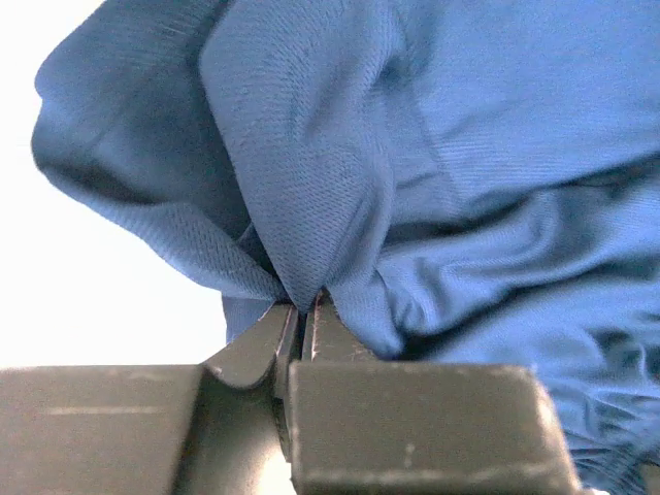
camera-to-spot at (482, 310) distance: 188mm
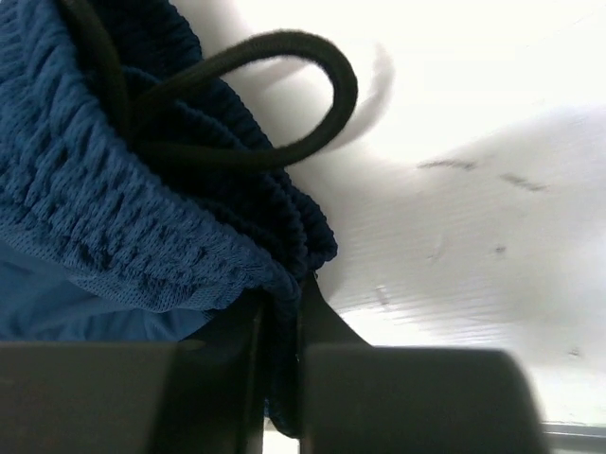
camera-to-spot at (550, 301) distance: 129mm
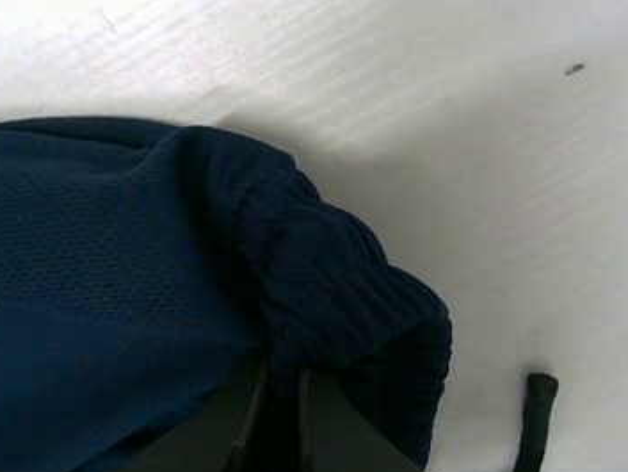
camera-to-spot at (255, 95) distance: 160mm
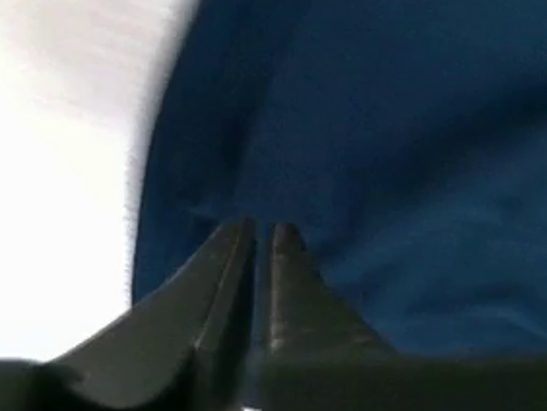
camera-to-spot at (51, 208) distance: 206mm
